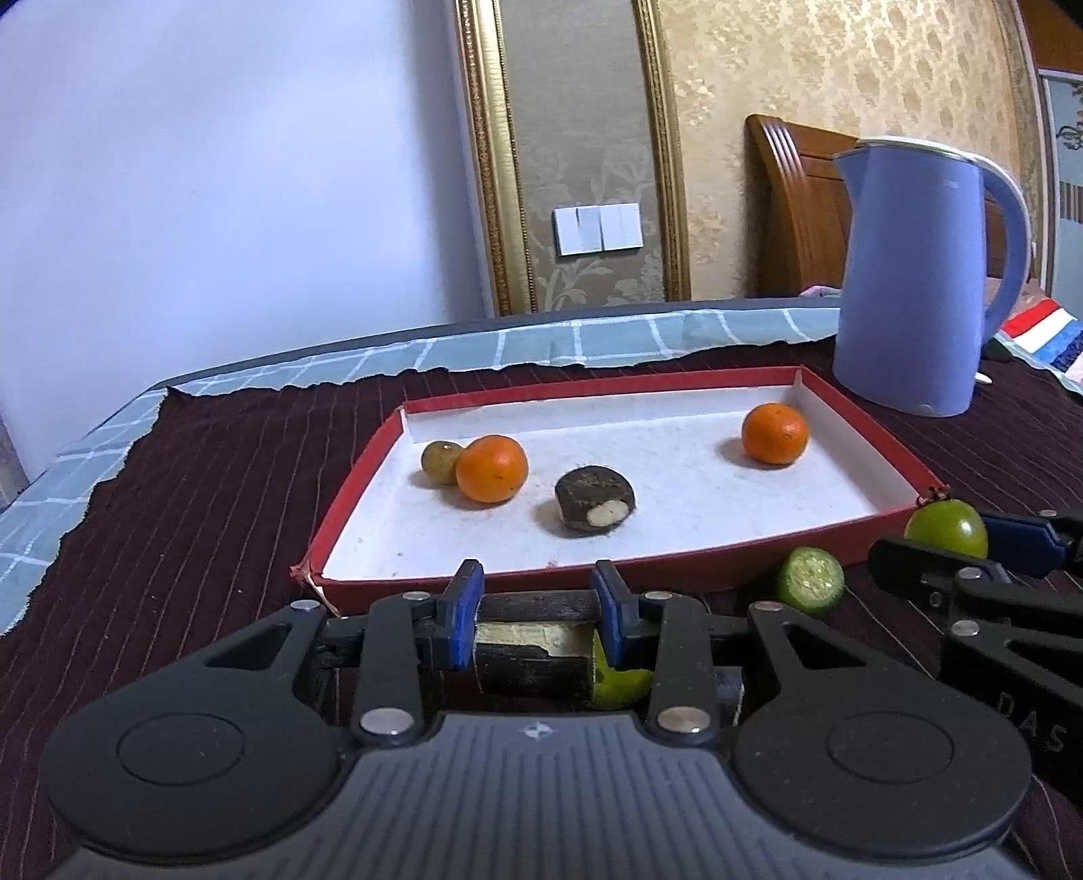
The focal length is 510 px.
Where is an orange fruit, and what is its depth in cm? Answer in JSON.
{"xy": [491, 468], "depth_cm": 29.0}
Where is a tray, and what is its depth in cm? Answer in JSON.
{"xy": [716, 518], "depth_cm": 26.6}
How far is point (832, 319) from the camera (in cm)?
55.9
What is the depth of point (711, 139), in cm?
91.1
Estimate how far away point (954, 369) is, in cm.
31.7
